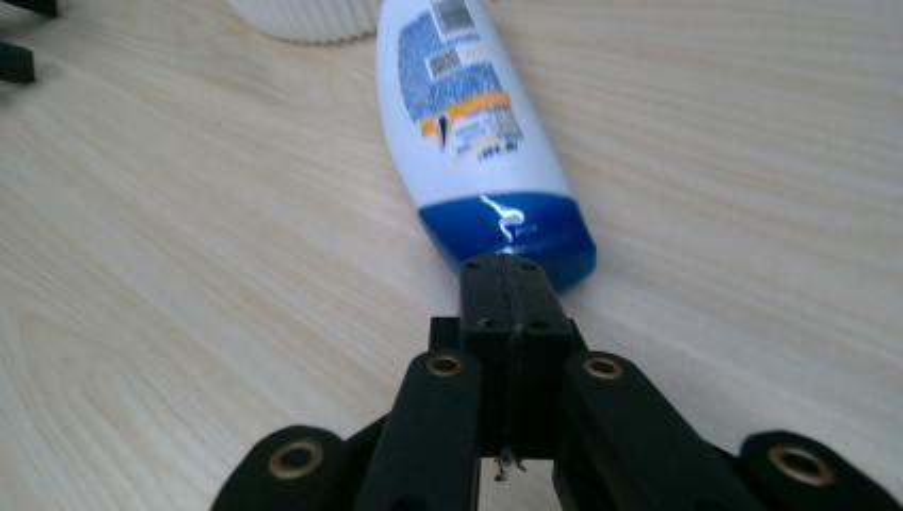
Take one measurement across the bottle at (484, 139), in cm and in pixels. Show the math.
Real size ≈ 5.3 cm
Opposite edges: (404, 177), (535, 116)
Size in pixels = √((535 − 404)² + (177 − 116)²) = 145 px
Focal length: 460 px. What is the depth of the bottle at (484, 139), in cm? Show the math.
Depth = focal length × real size / size in pixels = 460 × 5.3 / 145 = 16.8 cm
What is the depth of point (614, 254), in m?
0.17
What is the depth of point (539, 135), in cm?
16.4
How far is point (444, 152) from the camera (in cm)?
16.3
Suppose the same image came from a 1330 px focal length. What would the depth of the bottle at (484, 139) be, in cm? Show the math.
Depth = focal length × real size / size in pixels = 1330 × 5.3 / 145 = 48.6 cm
